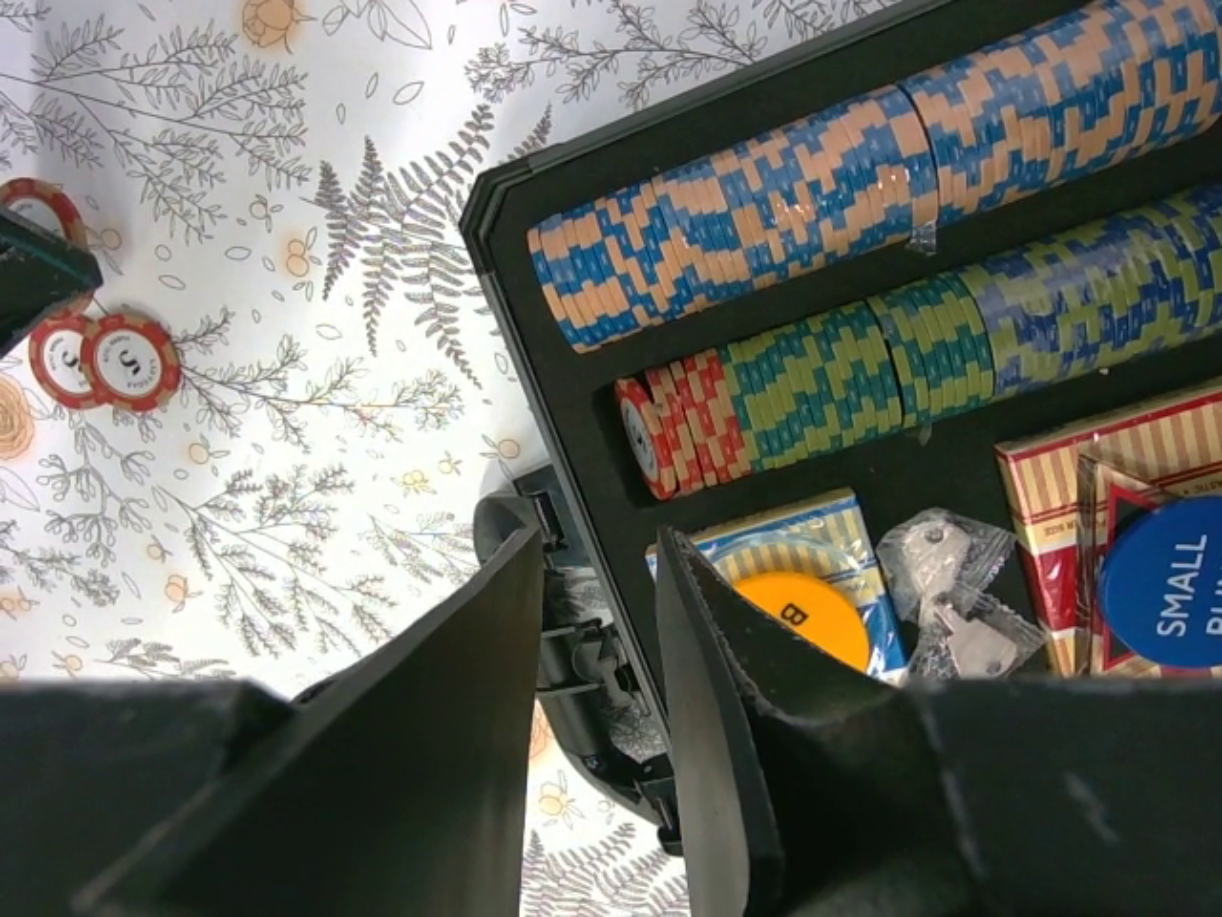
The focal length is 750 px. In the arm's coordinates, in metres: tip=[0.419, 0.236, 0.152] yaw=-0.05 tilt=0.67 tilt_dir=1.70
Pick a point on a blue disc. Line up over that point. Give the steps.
Blue disc: at (1159, 602)
Spot straight below the gripper: (636, 455)
Error right in the image ≈ 0.143 m
Error up in the image ≈ -0.032 m
Image right, in the arm's axes = (cos(yaw), sin(yaw)) = (cos(-0.05), sin(-0.05)) = (0.999, -0.050)
Image up, in the arm's axes = (-sin(yaw), cos(yaw)) = (0.050, 0.999)
Move = error right · image right + error up · image up = 0.143 · (0.999, -0.050) + (-0.032) · (0.050, 0.999) = (0.141, -0.039) m
Goal = tip + move = (0.419, 0.236) + (0.141, -0.039) = (0.560, 0.197) m
Distance to move = √(0.141² + (-0.039)²) = 0.146 m
Lined up before moving (within 0.02 m)? 0.146 ≥ 0.02, so no
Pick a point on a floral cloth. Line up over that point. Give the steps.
Floral cloth: at (270, 161)
Spot straight below the gripper: (636, 455)
Error right in the image ≈ -0.140 m
Error up in the image ≈ 0.098 m
Image right, in the arm's axes = (cos(yaw), sin(yaw)) = (cos(-0.05), sin(-0.05)) = (0.999, -0.050)
Image up, in the arm's axes = (-sin(yaw), cos(yaw)) = (0.050, 0.999)
Move = error right · image right + error up · image up = -0.140 · (0.999, -0.050) + 0.098 · (0.050, 0.999) = (-0.135, 0.105) m
Goal = tip + move = (0.419, 0.236) + (-0.135, 0.105) = (0.284, 0.341) m
Distance to move = √((-0.135)² + 0.105²) = 0.171 m
Lined up before moving (within 0.02 m)? 0.171 ≥ 0.02, so no
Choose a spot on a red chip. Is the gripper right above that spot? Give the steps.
Red chip: at (128, 358)
Spot straight below the gripper: (636, 455)
Error right in the image ≈ -0.210 m
Error up in the image ≈ 0.026 m
Image right, in the arm's axes = (cos(yaw), sin(yaw)) = (cos(-0.05), sin(-0.05)) = (0.999, -0.050)
Image up, in the arm's axes = (-sin(yaw), cos(yaw)) = (0.050, 0.999)
Move = error right · image right + error up · image up = -0.210 · (0.999, -0.050) + 0.026 · (0.050, 0.999) = (-0.208, 0.036) m
Goal = tip + move = (0.419, 0.236) + (-0.208, 0.036) = (0.211, 0.272) m
Distance to move = √((-0.208)² + 0.036²) = 0.211 m
Lined up (within 0.02 m)? 0.211 ≥ 0.02, so no
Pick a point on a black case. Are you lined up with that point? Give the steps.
Black case: at (902, 476)
Spot straight below the gripper: (636, 455)
Error right in the image ≈ 0.078 m
Error up in the image ≈ -0.004 m
Image right, in the arm's axes = (cos(yaw), sin(yaw)) = (cos(-0.05), sin(-0.05)) = (0.999, -0.050)
Image up, in the arm's axes = (-sin(yaw), cos(yaw)) = (0.050, 0.999)
Move = error right · image right + error up · image up = 0.078 · (0.999, -0.050) + (-0.004) · (0.050, 0.999) = (0.078, -0.008) m
Goal = tip + move = (0.419, 0.236) + (0.078, -0.008) = (0.497, 0.228) m
Distance to move = √(0.078² + (-0.008)²) = 0.078 m
Lined up (within 0.02 m)? 0.078 ≥ 0.02, so no
